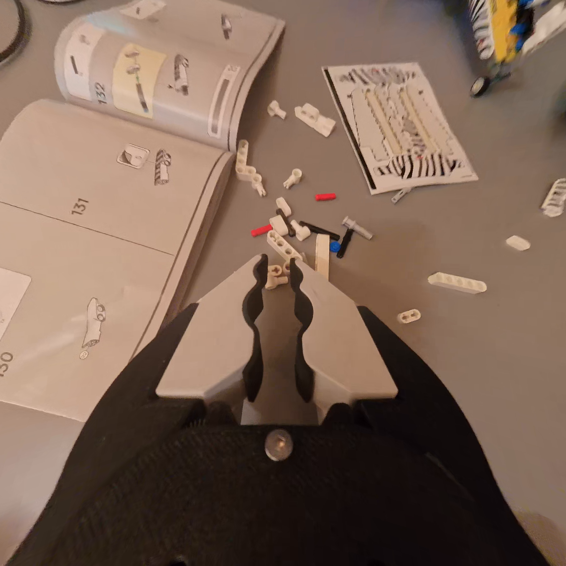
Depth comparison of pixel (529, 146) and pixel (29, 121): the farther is pixel (529, 146).
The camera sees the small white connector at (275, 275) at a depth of 16 centimetres.
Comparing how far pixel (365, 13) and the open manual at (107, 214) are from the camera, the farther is pixel (365, 13).
